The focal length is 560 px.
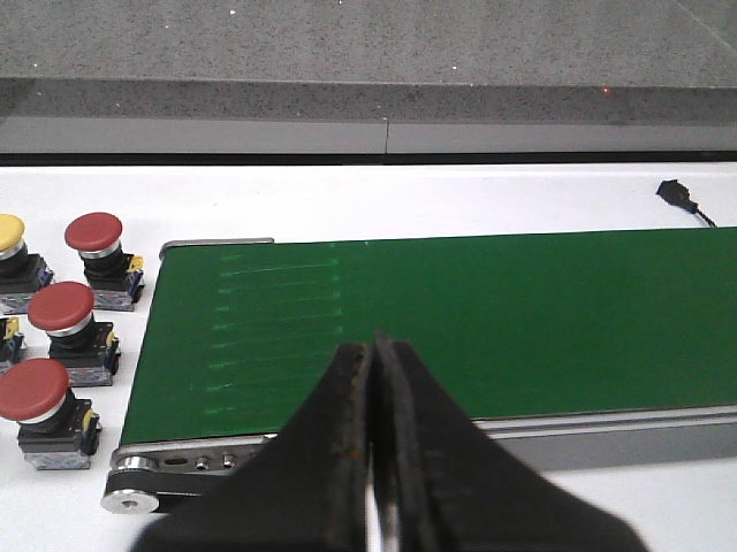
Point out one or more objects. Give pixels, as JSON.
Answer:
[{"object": "black cable", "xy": [681, 198]}]

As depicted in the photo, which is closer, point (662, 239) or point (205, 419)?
point (205, 419)

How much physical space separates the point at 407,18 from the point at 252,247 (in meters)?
0.367

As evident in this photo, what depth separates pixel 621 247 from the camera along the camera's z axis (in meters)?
0.426

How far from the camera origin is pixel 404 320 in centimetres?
36.6

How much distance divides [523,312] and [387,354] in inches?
11.13

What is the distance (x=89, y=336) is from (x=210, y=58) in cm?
29.6

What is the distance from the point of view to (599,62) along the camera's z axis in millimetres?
579

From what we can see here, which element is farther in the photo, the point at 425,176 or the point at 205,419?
the point at 425,176

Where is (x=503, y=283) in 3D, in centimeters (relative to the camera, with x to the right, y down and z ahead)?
(9.3, 2.3, 39.3)

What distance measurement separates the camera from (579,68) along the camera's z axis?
1.866ft

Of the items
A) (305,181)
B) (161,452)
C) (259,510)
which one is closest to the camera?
(259,510)

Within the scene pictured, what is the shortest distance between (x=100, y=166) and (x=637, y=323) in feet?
1.671

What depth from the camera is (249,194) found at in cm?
55.5

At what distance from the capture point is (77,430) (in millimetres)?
336

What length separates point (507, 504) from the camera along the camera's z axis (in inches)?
2.44

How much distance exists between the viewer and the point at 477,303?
37.9cm

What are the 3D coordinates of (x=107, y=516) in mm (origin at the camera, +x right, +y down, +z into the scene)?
(-155, 158, 337)
